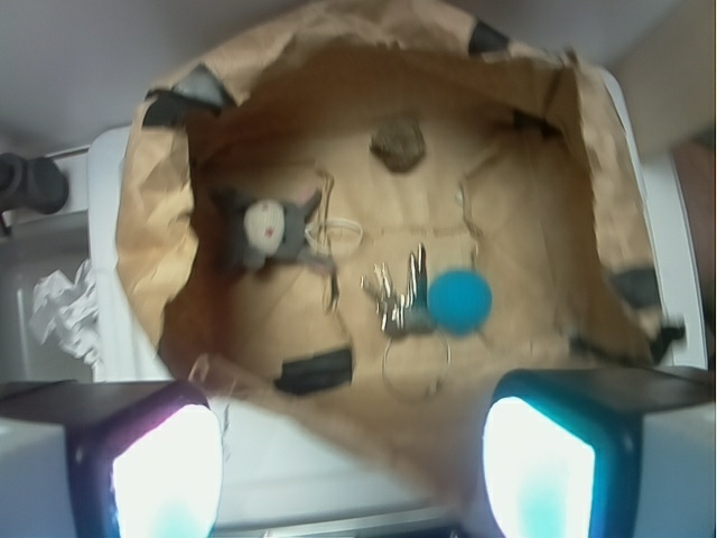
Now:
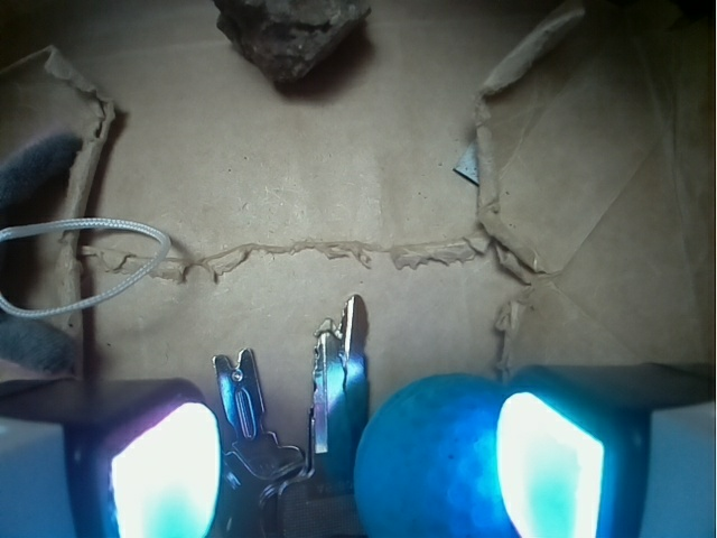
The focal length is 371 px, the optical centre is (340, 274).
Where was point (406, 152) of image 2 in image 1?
[437, 193]
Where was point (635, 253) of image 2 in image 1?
[521, 228]
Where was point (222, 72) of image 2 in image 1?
[368, 163]
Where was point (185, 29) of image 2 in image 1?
[352, 144]
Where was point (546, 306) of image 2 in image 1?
[487, 247]
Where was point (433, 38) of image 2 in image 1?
[447, 148]
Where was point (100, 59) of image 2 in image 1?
[319, 156]
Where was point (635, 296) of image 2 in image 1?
[521, 243]
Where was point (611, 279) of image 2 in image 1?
[511, 237]
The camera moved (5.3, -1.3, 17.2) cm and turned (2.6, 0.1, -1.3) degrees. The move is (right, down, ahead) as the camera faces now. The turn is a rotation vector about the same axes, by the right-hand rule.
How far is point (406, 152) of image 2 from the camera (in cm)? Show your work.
Match in image 1: (437, 193)
Lens distortion: small
Without the rotation = (437, 193) rotated by (-2.6, -0.1, 1.3) degrees = (437, 213)
Shift in y = 213 - 152 = 61 px
Pixels from centre = 213 - 274 = -61 px
Depth = (focal length * move down - pixels from centre * move ahead) / shift = (371 * (-1.3) - (-61) * 17.2) / 61 = (-482.3 - (-1049.2)) / 61 = 566.9 / 61 = 9.3 cm
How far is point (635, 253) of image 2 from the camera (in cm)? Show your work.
Match in image 1: (521, 228)
Lens distortion: too large to triangulate
Estimated depth ≈ 9.0 cm
